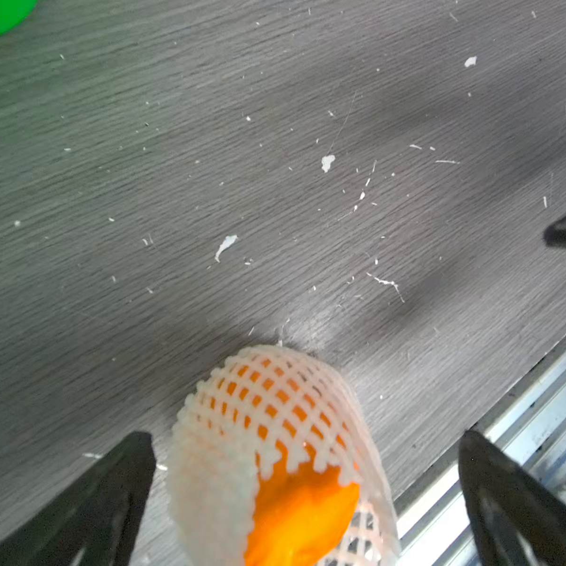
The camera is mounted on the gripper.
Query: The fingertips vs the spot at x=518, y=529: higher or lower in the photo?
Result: The fingertips are higher in the photo.
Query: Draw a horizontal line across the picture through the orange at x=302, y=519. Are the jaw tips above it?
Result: Yes.
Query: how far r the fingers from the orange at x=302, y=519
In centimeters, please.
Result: About 2.4 centimeters straight-line.
